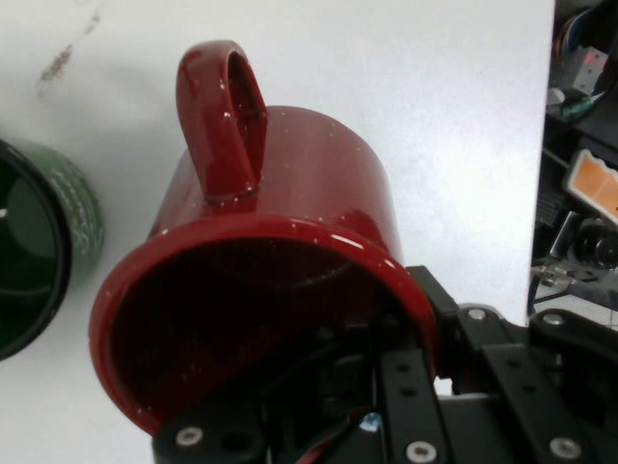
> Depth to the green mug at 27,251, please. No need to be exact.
0.31 m
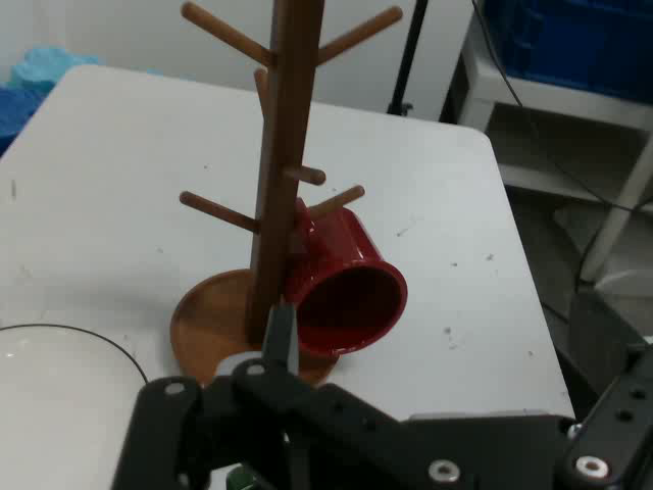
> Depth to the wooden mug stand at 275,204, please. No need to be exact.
0.42 m
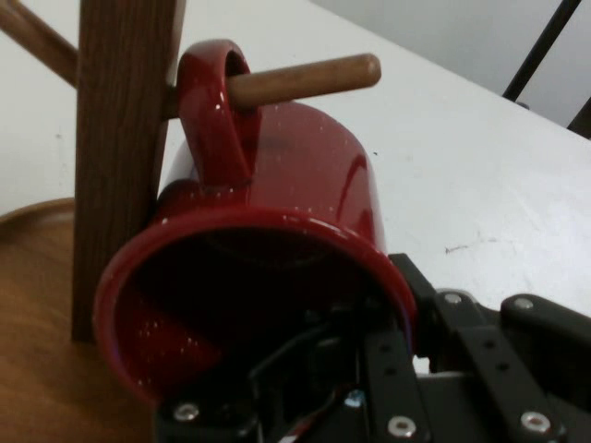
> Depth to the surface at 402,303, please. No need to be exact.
0.15 m
